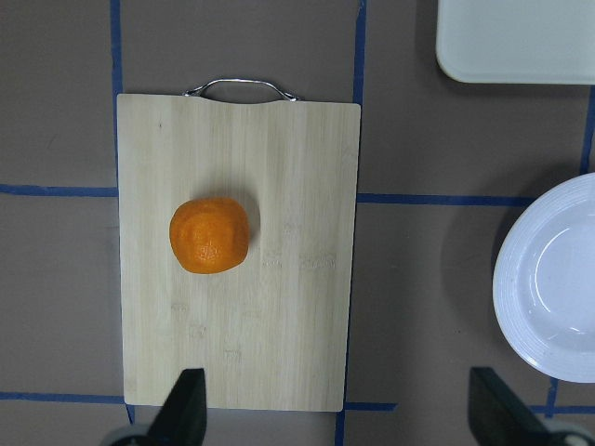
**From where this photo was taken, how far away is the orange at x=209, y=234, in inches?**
15.0in

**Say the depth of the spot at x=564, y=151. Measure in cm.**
44.7cm

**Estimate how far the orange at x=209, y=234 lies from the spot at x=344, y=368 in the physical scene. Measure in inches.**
8.7in

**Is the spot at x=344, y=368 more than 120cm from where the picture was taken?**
no

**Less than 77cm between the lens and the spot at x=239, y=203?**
yes

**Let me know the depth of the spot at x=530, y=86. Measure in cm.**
43.6cm

